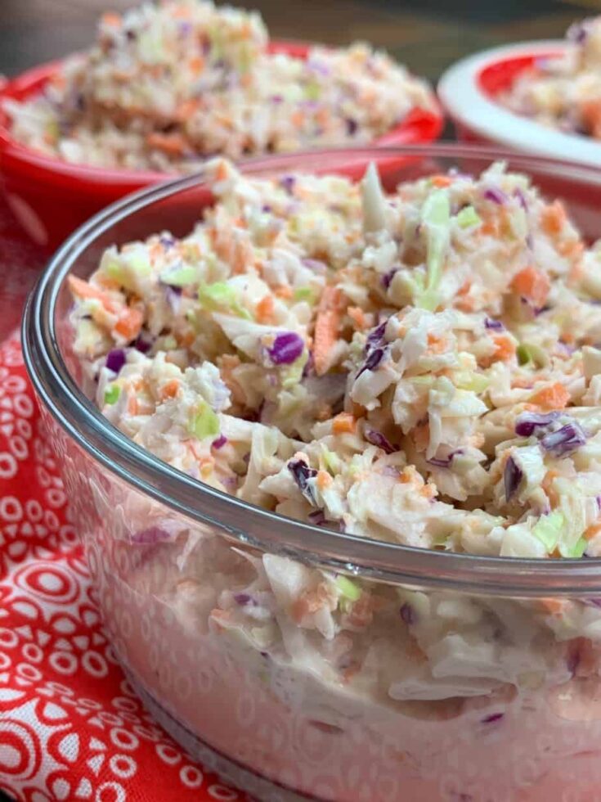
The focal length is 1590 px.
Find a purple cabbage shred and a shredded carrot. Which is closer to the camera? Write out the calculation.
Purple cabbage shred: pixel (564, 439), depth ≈ 32.6 cm
Shredded carrot: pixel (326, 328), depth ≈ 36.8 cm
Comparison: 32.6 < 36.8
Closer: purple cabbage shred
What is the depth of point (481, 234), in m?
0.378
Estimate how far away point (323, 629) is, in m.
0.309
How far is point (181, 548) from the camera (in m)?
0.326
